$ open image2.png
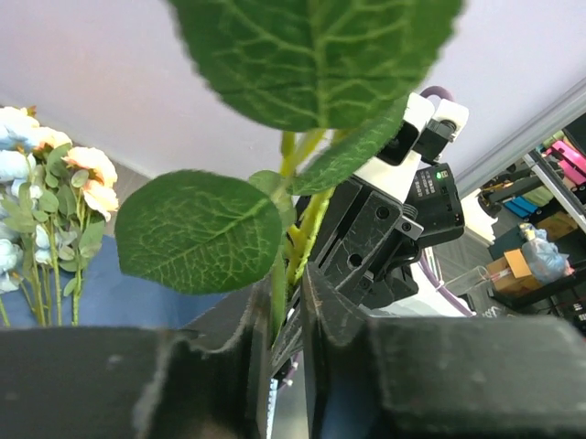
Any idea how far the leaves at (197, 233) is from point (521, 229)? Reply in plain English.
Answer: It comes to 3.471 m.
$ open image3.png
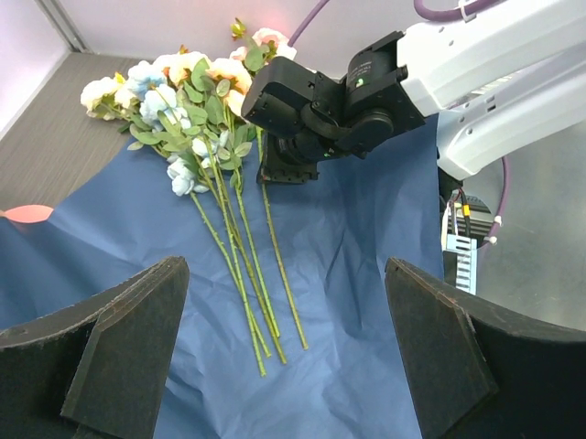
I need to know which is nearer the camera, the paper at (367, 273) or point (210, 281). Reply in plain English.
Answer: the paper at (367, 273)
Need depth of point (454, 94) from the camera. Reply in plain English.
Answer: Close to 0.291 m.
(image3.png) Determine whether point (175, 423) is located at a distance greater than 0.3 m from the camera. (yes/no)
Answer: Yes.
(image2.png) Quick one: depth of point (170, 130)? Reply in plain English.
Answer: Around 0.646 m.
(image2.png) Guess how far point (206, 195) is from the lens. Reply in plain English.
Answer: About 0.080 m.
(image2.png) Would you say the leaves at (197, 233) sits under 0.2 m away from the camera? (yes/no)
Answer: Yes.
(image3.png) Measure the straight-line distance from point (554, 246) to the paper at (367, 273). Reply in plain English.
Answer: Around 0.264 m.
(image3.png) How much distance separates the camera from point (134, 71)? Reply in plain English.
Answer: Looks like 0.550 m.
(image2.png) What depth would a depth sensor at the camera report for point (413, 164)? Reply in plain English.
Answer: 0.228 m.
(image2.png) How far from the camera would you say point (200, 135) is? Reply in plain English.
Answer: Around 0.649 m.
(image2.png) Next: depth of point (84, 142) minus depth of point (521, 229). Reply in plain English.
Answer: I'd say -2.324 m.
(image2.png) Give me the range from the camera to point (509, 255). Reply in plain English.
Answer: It's about 2.876 m away.
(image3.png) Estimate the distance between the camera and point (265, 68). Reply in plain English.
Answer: 0.335 m.
